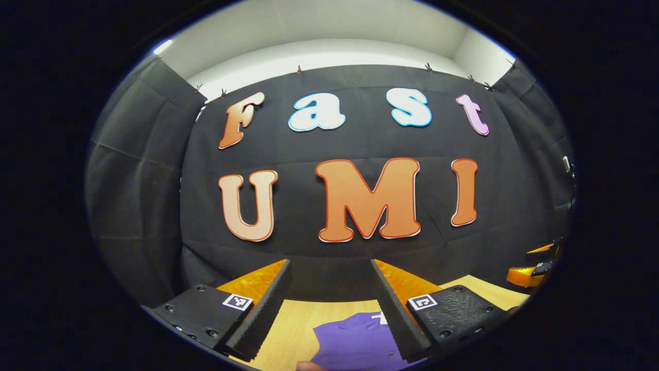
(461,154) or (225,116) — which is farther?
(225,116)

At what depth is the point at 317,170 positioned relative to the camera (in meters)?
0.59

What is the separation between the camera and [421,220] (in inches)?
21.25

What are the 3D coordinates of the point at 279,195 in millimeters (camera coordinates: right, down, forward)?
(-190, 26, 620)

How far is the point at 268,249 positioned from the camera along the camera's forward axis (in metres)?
0.62

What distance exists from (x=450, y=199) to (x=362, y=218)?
0.38 metres

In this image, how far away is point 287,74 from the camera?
0.67m

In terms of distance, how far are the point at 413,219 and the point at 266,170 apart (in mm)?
607

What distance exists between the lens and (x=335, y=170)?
0.58 m

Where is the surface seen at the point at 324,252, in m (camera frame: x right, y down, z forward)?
(-0.016, 0.276, 0.599)

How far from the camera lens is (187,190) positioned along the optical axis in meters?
0.67

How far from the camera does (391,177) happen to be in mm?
553

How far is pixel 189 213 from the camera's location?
2.164 feet

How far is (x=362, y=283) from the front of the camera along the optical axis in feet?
1.94

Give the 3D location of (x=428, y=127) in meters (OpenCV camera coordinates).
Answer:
(0.422, -0.302, 0.560)

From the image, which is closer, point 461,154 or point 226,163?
point 461,154

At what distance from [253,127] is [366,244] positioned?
0.76 m

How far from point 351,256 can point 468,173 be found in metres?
0.64

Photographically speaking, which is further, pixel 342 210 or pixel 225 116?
pixel 225 116

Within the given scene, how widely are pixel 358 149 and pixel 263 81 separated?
71.0 cm

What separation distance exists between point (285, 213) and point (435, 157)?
64.8 centimetres
